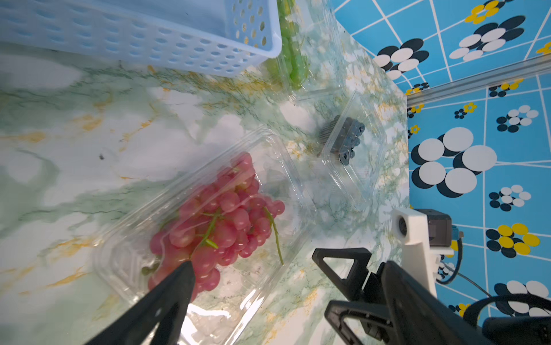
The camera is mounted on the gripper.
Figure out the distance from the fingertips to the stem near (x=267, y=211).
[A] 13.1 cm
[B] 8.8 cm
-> [A]
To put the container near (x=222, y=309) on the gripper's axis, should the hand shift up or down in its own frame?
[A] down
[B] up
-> [A]
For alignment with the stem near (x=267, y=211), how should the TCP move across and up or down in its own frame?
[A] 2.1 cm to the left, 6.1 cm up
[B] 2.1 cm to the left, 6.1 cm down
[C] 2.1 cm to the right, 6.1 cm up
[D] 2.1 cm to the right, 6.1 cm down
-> [B]
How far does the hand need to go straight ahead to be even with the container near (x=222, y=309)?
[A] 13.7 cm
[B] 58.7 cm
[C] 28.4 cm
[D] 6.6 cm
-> [D]
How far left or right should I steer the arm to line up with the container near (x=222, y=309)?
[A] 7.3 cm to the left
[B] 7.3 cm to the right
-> [A]
